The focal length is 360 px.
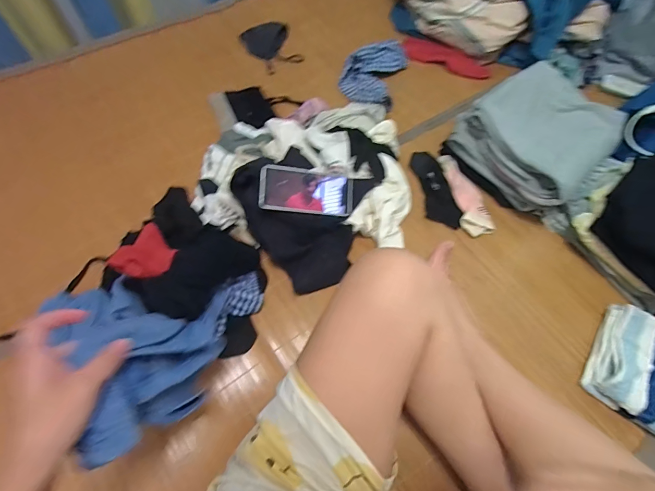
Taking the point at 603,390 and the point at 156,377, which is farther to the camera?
the point at 603,390

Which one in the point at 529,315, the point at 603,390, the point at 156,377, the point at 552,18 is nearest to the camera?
the point at 156,377

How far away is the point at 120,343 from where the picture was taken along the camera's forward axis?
35.1 cm

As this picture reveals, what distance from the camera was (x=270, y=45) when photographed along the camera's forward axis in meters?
0.961

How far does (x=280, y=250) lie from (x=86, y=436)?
0.385 m

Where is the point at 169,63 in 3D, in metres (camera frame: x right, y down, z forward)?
(-0.436, -0.501, 0.985)

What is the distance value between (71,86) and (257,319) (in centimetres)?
76.6

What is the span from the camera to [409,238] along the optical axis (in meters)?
0.724

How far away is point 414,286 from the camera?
0.450 m

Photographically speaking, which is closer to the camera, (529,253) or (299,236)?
(299,236)

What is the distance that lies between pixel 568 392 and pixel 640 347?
0.144 meters

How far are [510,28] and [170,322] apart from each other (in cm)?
98.8

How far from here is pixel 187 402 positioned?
0.446 meters

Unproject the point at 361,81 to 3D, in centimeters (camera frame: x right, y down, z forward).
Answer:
(8.4, -40.9, 88.9)

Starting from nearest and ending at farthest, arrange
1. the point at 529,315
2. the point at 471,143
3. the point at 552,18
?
the point at 529,315 < the point at 471,143 < the point at 552,18

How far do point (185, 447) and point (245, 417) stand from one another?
95 millimetres

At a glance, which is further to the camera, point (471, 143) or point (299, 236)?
point (471, 143)

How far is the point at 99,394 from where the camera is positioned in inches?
12.45

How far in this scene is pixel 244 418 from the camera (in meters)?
0.571

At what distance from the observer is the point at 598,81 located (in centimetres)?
91.6

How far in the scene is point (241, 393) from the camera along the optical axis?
0.582 meters

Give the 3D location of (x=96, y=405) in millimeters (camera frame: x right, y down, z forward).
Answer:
(-202, 140, 312)

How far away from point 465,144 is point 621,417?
543mm
